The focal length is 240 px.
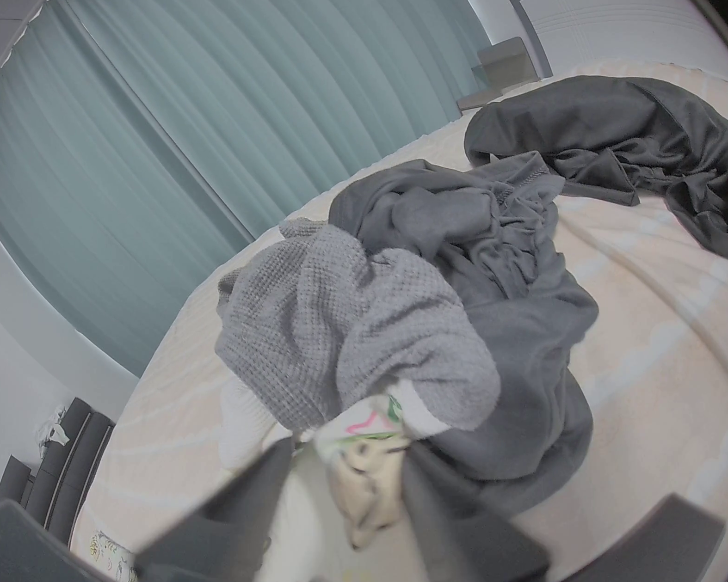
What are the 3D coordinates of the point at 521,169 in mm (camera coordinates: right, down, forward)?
(144, -110, 187)

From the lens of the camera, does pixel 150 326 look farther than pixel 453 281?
Yes

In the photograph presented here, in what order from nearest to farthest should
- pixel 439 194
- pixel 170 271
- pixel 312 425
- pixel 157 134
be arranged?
pixel 312 425 < pixel 439 194 < pixel 157 134 < pixel 170 271

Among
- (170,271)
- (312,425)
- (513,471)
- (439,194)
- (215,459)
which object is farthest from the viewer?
(170,271)

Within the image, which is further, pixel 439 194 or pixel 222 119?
pixel 222 119

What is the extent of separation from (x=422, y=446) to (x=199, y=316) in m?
0.685

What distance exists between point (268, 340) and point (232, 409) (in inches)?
3.21

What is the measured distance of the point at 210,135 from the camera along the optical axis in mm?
866

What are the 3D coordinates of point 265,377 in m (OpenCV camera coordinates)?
(-0.045, 0.040, 0.099)

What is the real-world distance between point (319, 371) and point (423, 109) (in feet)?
4.477

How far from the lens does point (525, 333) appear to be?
0.088 metres

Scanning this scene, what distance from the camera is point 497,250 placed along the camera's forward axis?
0.426 feet

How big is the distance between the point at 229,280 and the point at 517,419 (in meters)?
0.284

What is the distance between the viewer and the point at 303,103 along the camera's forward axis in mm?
908

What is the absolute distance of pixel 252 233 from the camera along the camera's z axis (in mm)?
1157

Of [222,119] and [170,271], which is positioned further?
[170,271]

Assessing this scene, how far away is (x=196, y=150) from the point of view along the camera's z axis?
0.878m

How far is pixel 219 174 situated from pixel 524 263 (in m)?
1.270

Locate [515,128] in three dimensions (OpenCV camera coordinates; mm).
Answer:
(183, -194, 234)

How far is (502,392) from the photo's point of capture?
0.257 ft

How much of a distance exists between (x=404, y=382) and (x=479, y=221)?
0.089 m

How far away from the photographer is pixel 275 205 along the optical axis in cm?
111.4

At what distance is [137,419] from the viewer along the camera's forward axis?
32.3 centimetres
